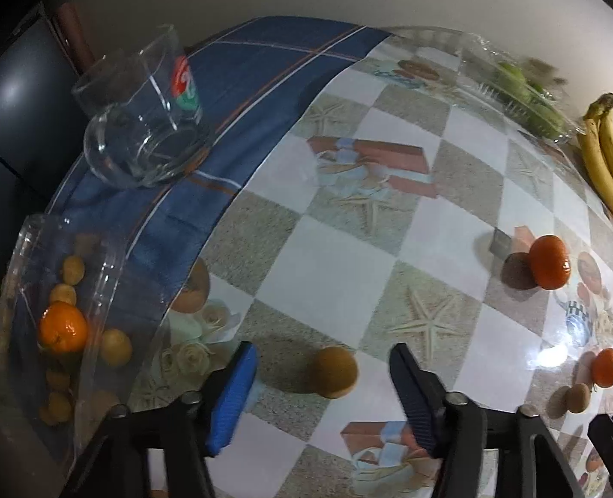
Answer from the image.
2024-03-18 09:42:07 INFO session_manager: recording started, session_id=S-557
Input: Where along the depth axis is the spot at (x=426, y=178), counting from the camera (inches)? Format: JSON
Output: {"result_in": 7.0}
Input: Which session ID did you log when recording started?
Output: The session ID logged was S-557.
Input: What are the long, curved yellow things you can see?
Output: Bananas
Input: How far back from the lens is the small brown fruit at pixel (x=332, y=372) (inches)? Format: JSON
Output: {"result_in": 4.6}
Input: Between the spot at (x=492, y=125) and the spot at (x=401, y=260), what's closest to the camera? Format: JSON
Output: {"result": "spot at (x=401, y=260)"}
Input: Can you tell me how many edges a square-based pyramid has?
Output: Eight edges
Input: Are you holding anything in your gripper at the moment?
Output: No, my gripper is open and doesn't appear to be holding anything.
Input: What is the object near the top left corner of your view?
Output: It is a clear pitcher or mug with a handle.
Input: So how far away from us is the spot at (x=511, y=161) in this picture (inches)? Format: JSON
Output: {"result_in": 7.3}
